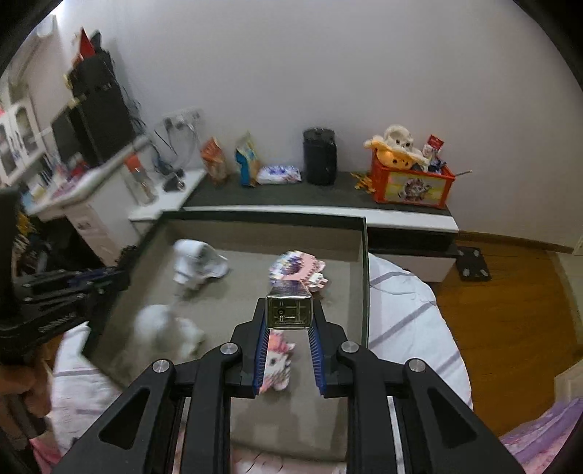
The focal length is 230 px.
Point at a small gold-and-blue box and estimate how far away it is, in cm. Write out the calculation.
Position in the image: (290, 315)
Edge pixels: (266, 305), (312, 304)
Span in the image = sqrt((312 - 266)**2 + (305 - 304)**2) = 46 px
True span ~ 2.1 cm
Depth = focal length * true span / span in the image = 230 * 2.1 / 46 = 10.5 cm
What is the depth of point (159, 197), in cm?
96.4
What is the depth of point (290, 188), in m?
0.937
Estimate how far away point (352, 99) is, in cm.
74.4
